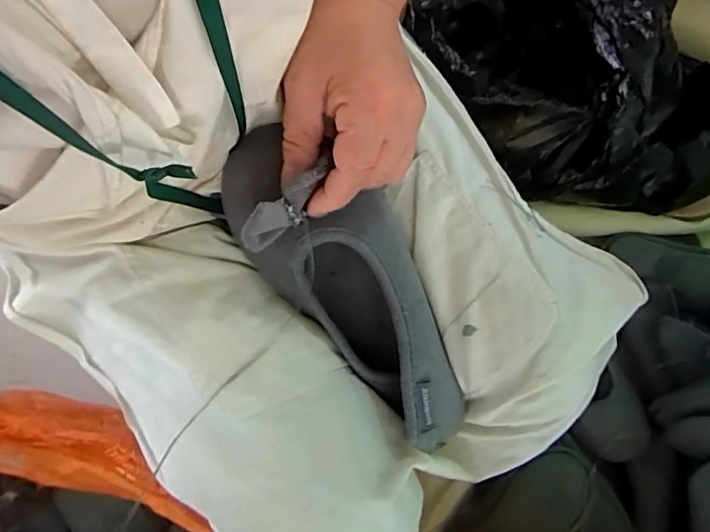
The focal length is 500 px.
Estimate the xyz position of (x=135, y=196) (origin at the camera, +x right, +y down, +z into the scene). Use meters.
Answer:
(-0.127, -0.040, 0.288)

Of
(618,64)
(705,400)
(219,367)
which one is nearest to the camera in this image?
(219,367)

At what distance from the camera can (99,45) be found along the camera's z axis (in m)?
0.186

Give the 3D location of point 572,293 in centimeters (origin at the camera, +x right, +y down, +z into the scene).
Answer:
(14.9, 1.9, 34.2)

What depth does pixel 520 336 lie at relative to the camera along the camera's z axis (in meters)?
0.319

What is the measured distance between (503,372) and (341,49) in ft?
0.727

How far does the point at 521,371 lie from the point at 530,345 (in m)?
0.019

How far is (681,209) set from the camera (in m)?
0.682

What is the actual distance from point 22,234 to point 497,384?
1.035ft

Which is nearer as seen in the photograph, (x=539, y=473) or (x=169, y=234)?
(x=169, y=234)

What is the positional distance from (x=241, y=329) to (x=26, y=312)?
5.75 inches

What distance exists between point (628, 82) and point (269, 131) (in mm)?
416

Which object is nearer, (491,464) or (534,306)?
(534,306)

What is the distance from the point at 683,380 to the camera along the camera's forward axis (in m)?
0.681

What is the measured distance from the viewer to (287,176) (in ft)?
0.961

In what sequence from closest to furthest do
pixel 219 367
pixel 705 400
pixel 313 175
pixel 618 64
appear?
pixel 313 175 → pixel 219 367 → pixel 618 64 → pixel 705 400

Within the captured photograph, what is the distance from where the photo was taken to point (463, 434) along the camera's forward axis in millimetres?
365

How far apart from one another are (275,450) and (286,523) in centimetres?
4.2

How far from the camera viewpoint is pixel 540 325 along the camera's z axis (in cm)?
32.3

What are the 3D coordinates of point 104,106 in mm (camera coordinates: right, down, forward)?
(-97, -62, 194)

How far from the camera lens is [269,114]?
29.9 cm

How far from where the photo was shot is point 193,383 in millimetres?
304

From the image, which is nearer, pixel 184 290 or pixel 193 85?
pixel 193 85
